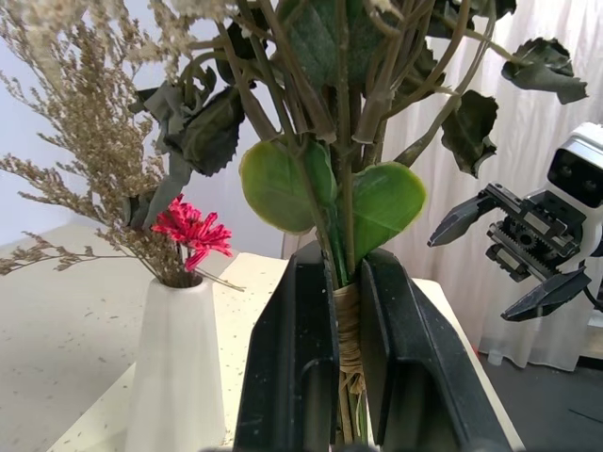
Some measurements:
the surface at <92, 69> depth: 202mm.
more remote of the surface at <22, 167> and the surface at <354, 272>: The surface at <22, 167>.
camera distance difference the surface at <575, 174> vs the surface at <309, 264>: 160mm.
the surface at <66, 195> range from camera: 227mm.
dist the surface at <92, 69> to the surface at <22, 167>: 67mm.
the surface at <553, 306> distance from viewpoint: 244mm.
